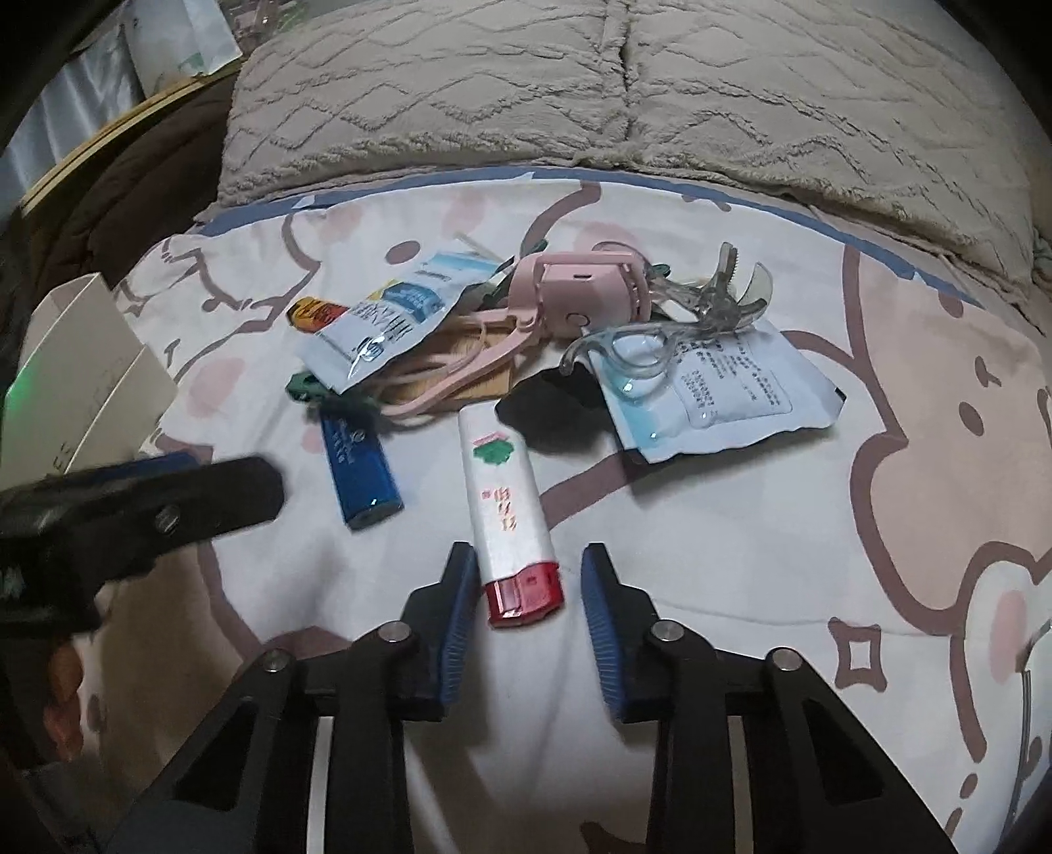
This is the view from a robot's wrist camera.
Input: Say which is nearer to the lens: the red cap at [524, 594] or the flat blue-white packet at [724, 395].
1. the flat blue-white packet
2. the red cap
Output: 2
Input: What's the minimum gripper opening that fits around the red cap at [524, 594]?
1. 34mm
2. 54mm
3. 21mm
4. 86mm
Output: 3
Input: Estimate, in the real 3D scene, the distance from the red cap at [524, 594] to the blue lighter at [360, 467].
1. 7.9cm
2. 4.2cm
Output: 1
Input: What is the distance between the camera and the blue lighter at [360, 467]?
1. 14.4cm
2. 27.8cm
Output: 1
